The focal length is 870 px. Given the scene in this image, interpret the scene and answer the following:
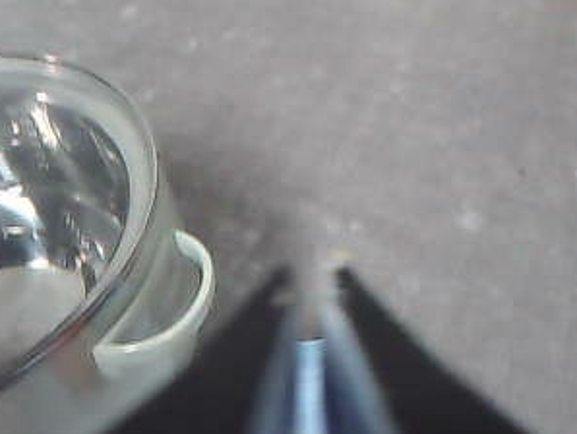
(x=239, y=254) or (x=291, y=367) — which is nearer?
(x=291, y=367)

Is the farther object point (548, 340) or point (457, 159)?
point (457, 159)

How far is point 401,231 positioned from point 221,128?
164 mm

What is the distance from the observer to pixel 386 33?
0.704m

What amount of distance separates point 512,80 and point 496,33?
0.058 m

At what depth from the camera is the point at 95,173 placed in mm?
497

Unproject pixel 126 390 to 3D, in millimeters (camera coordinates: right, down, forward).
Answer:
(-75, 80, 424)

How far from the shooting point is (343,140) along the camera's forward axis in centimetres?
62.9

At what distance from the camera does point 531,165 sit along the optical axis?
1.953ft

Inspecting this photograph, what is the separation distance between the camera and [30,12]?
0.770 metres

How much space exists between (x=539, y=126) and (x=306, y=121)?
6.64 inches

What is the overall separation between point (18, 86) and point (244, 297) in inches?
7.31

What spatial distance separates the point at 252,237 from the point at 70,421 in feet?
0.669

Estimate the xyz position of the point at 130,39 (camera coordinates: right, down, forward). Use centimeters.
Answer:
(-13.4, -15.0, 73.1)

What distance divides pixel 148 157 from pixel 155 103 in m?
0.243

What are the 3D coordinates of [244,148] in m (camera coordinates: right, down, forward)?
(-0.032, -0.050, 0.635)

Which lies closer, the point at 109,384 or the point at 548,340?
the point at 109,384

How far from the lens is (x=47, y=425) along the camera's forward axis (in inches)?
15.64

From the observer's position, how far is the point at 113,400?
420 mm

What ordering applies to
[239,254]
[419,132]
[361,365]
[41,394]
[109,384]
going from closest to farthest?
[361,365] < [41,394] < [109,384] < [239,254] < [419,132]

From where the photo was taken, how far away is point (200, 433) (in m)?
0.085

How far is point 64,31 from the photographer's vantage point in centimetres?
74.5

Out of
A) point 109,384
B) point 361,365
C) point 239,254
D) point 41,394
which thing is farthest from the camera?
point 239,254
